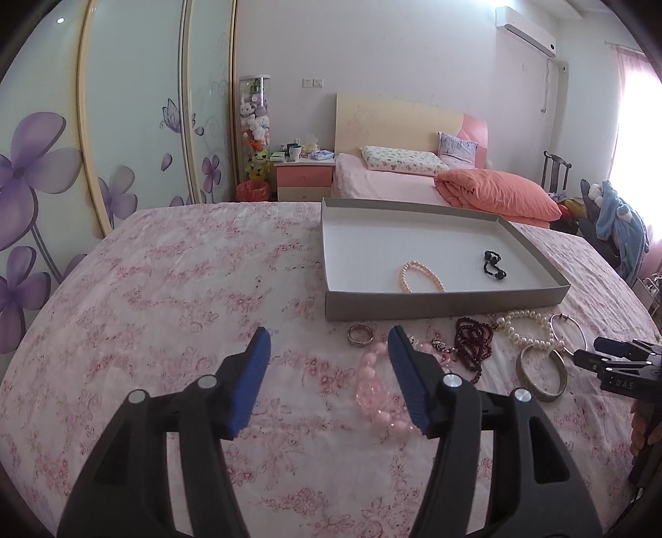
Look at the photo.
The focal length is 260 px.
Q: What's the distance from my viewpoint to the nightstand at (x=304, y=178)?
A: 73.5 in.
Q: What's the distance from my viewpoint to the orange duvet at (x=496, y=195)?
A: 40.8 in.
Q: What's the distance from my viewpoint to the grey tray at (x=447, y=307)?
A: 8.6 in.
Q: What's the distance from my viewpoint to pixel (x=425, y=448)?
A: 5.1 in.
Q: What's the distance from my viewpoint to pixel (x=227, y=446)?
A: 5.0 in.
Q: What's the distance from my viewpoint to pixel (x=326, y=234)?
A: 13.4 in.
